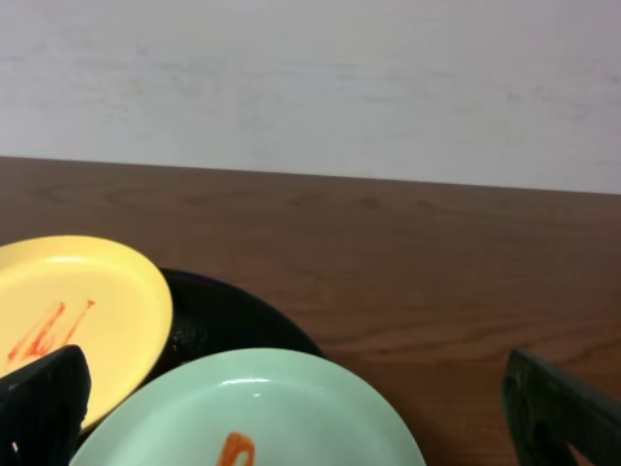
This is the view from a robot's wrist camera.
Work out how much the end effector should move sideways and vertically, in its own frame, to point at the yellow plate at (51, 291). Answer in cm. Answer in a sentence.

The in-plane displacement from the gripper axis to the yellow plate at (51, 291) amounts to 19.0 cm to the left and 11.0 cm down.

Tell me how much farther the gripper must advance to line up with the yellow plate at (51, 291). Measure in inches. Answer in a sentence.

The remaining forward travel before the fingers are even with the yellow plate at (51, 291) is 8.2 in.

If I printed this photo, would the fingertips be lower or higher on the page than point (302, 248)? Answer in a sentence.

In the photo, the fingertips appear lower than point (302, 248).

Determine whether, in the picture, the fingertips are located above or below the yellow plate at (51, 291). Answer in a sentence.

In the picture, the fingertips are below the yellow plate at (51, 291).

